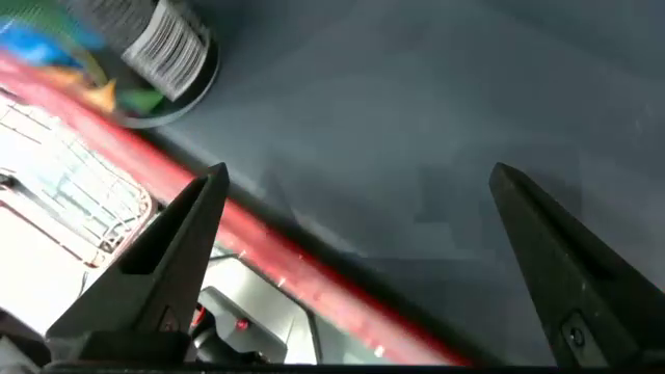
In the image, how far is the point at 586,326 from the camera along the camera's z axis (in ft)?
0.254

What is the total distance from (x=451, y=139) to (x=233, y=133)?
0.324 feet

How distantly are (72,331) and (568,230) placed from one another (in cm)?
11.5

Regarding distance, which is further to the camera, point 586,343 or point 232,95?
point 232,95

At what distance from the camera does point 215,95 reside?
16.4 cm

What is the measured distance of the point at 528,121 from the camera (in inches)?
5.99

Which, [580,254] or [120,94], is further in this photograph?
[120,94]

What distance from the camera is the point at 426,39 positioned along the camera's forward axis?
165 mm

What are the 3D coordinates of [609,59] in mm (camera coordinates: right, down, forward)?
(124, -59, 157)

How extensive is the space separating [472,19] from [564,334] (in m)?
0.144

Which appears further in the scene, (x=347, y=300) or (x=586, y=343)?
(x=347, y=300)

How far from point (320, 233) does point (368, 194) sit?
26 mm

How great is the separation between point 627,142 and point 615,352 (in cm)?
11.6

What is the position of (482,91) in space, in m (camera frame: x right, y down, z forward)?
(0.067, -0.044, 0.157)

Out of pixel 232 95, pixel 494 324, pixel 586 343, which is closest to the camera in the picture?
pixel 586 343

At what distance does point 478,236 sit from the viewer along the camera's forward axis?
0.463 ft

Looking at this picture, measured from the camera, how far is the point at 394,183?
0.487ft

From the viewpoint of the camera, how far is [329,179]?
0.494 ft

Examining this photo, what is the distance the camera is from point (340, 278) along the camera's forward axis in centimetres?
14.2

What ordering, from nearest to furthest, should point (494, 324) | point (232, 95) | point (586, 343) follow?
point (586, 343)
point (494, 324)
point (232, 95)

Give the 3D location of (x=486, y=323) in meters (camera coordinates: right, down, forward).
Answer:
(0.059, 0.052, 0.134)

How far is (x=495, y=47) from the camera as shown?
16.2cm

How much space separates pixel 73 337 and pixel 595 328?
105 millimetres
